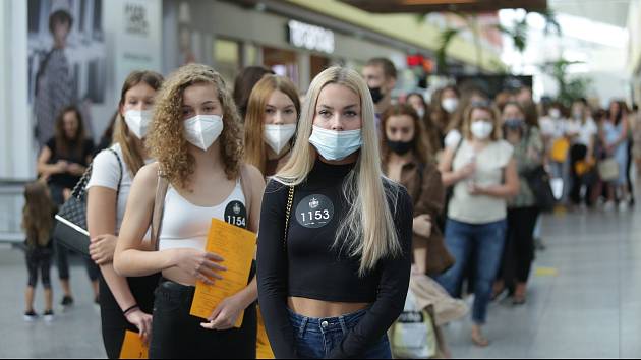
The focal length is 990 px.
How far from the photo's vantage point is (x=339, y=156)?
3.28 m

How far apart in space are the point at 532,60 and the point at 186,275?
36.4 meters

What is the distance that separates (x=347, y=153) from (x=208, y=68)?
0.92 meters

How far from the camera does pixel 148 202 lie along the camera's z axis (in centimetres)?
379

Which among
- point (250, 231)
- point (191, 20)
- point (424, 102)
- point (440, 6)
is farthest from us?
point (191, 20)

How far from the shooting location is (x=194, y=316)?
12.4 feet

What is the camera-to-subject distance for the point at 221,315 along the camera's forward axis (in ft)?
12.3

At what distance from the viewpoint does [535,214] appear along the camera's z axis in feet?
30.6

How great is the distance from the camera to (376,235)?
10.5ft

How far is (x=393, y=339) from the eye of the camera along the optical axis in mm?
6160

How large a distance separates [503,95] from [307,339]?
977 centimetres

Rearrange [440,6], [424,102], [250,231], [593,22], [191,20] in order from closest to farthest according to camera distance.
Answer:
[250,231], [424,102], [440,6], [191,20], [593,22]

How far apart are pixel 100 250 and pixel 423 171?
268 cm

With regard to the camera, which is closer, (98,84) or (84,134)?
(84,134)

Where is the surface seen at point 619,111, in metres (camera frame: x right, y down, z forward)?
(5.78, -1.33, 19.11)

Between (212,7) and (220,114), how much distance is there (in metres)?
16.0

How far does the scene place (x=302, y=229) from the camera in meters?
3.23

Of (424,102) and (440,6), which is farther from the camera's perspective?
(440,6)

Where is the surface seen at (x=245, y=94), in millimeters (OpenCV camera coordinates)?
(-404, -465, 5336)

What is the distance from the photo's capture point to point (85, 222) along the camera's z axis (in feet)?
14.7

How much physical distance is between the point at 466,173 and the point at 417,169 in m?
1.51

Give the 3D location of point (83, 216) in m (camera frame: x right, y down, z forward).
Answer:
(-1.08, 0.16, 4.49)

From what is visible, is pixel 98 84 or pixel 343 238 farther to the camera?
pixel 98 84
